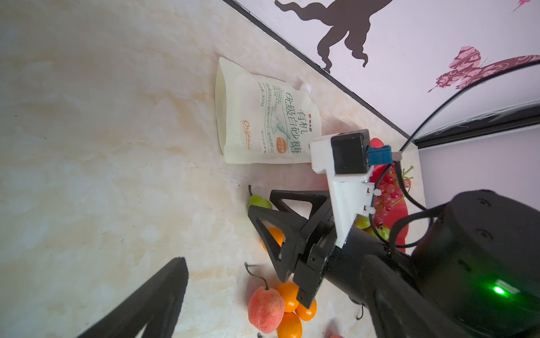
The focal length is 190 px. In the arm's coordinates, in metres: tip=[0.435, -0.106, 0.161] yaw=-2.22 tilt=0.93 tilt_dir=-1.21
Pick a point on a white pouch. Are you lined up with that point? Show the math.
White pouch: at (267, 115)
Spot straight below the gripper: (194, 242)
Error right in the image ≈ 0.085 m
Error up in the image ≈ 0.164 m
Image right, in the arm's axes = (cos(yaw), sin(yaw)) = (cos(-2.22), sin(-2.22)) = (-0.605, -0.797)
Image up, in the arm's axes = (-sin(yaw), cos(yaw)) = (0.797, -0.605)
Move = error right × image right + error up × image up = 0.085 × (-0.605, -0.797) + 0.164 × (0.797, -0.605) = (0.079, -0.167) m
Target = tip + move = (0.435, -0.106) + (0.079, -0.167) = (0.514, -0.273) m
Length of the move = √(0.079² + (-0.167)²) = 0.185 m
Lined up (within 0.02 m)? 0.185 ≥ 0.02, so no
